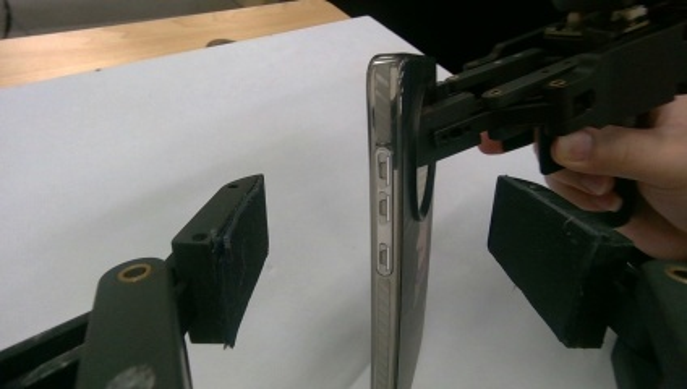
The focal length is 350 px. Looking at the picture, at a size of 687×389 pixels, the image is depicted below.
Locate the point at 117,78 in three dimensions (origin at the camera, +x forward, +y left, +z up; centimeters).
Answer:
(32.1, 20.8, 10.7)

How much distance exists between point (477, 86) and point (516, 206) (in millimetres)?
105

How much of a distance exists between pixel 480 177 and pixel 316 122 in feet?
0.60

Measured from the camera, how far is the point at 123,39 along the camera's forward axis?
39.1 cm

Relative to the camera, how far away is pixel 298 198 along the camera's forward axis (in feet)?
0.96

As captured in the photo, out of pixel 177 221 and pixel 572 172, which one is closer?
pixel 572 172

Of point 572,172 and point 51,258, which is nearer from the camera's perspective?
point 572,172

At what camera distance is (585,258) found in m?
0.07

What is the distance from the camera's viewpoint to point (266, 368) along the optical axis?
0.674 feet

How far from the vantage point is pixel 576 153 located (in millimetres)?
151

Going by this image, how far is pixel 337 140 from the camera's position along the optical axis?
0.35m

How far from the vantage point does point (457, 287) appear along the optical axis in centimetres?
27.9

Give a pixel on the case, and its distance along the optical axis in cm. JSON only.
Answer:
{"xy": [397, 243], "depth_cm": 10.9}

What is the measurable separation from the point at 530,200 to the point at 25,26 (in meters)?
1.88

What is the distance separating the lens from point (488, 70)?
0.18 metres

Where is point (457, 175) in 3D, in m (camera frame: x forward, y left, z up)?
(0.368, -0.119, 0.020)

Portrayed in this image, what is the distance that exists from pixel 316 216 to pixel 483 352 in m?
0.16
